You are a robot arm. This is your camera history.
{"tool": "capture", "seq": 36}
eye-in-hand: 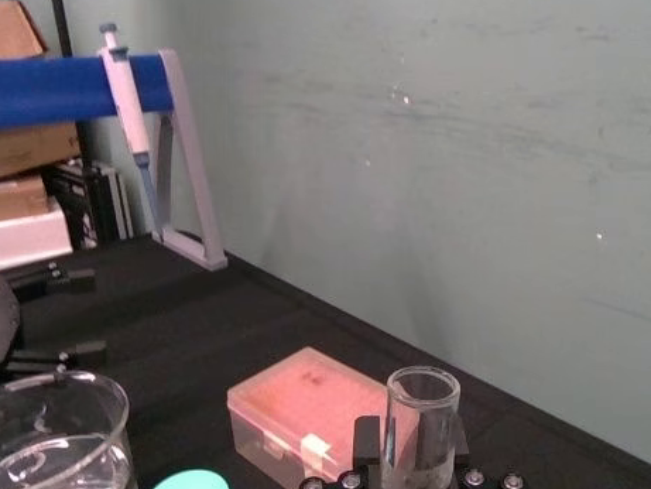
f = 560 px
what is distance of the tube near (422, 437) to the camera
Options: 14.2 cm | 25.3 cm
14.2 cm
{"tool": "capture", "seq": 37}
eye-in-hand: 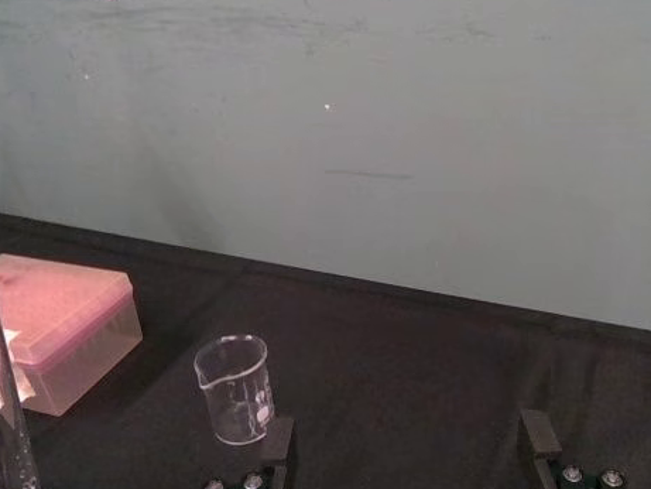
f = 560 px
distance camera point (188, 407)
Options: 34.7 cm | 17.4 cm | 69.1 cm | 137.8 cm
34.7 cm
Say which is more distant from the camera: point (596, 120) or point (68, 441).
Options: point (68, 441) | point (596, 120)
point (596, 120)
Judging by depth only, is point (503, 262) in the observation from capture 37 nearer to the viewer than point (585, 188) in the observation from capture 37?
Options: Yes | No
No
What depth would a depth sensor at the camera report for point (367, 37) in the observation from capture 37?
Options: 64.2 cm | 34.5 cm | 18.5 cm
64.2 cm
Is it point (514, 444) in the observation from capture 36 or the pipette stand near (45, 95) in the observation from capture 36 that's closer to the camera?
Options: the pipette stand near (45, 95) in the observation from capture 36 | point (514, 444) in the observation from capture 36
point (514, 444) in the observation from capture 36
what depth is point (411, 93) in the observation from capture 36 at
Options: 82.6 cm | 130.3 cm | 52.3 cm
82.6 cm
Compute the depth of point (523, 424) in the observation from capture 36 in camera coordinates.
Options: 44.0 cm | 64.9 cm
44.0 cm
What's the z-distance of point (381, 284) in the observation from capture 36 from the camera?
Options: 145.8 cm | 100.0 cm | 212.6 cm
100.0 cm
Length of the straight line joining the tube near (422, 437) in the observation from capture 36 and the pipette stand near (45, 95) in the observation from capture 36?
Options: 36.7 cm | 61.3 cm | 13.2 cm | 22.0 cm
61.3 cm
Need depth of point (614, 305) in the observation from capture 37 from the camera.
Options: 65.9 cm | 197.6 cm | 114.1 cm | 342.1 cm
65.9 cm
